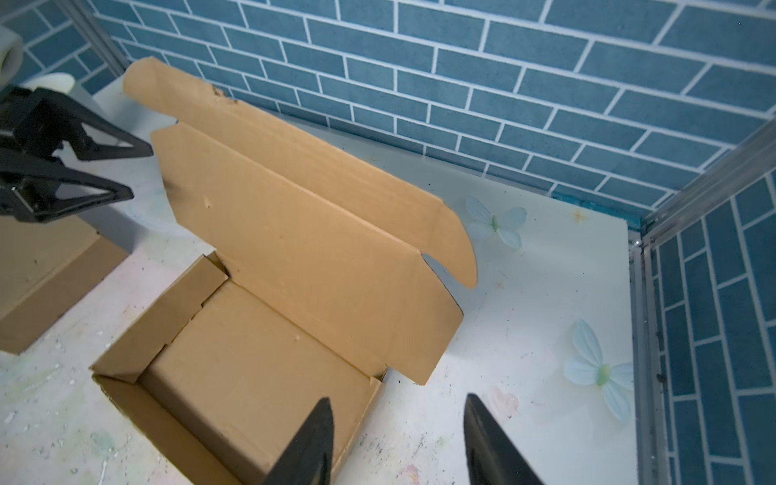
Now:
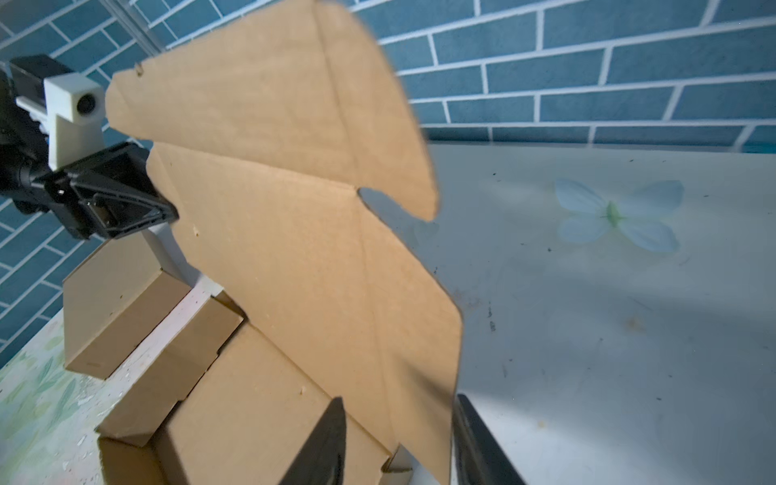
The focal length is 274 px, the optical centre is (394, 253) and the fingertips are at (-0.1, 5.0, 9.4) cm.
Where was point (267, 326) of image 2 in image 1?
[273, 288]
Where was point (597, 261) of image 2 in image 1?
[486, 251]
